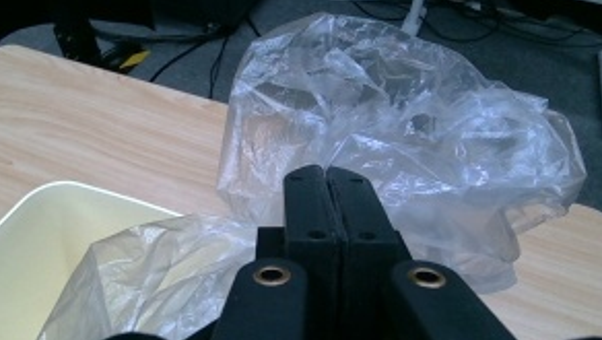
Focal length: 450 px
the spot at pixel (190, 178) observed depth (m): 0.48
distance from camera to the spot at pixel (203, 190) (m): 0.47
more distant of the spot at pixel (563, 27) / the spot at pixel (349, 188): spot at pixel (563, 27)
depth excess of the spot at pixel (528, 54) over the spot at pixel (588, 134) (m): 0.27
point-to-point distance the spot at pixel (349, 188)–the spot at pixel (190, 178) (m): 0.39
